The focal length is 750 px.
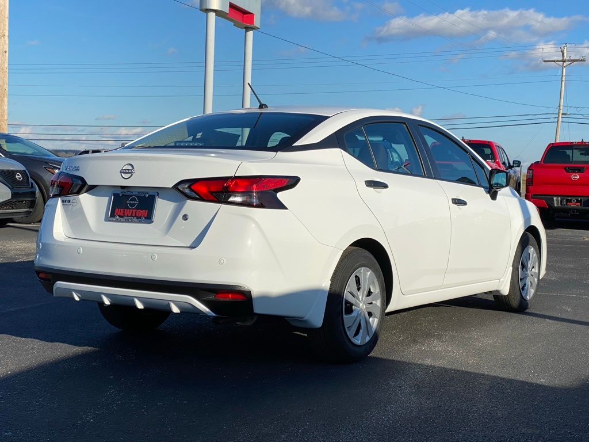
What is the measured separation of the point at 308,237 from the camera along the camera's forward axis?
425 cm

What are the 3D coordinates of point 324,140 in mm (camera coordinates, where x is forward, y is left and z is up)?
(4715, -189, 503)

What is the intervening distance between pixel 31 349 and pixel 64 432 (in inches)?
64.7

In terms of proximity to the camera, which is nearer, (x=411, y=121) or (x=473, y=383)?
(x=473, y=383)

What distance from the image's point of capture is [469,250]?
230 inches

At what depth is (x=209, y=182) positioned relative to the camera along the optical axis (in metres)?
4.10

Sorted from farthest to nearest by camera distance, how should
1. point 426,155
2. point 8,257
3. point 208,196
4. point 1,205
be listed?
point 1,205 → point 8,257 → point 426,155 → point 208,196

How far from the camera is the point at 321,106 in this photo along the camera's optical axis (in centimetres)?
535

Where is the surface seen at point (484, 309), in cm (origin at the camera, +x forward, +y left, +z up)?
(687, -173, -81)

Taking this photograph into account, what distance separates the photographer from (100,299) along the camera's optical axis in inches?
170

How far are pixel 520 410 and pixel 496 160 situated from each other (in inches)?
576

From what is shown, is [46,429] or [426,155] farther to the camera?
[426,155]

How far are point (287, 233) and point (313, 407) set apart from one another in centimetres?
94

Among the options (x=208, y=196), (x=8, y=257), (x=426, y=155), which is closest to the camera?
(x=208, y=196)

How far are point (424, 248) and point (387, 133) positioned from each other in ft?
2.82

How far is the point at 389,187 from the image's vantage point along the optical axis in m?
4.97

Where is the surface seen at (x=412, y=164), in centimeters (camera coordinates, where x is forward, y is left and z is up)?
(547, -86, 41)

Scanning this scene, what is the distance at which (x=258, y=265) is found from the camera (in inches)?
159

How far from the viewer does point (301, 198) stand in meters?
4.24

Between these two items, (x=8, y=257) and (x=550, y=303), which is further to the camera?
(x=8, y=257)

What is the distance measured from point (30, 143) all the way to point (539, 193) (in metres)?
10.4

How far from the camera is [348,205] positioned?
14.9 ft

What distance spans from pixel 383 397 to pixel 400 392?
5.9 inches
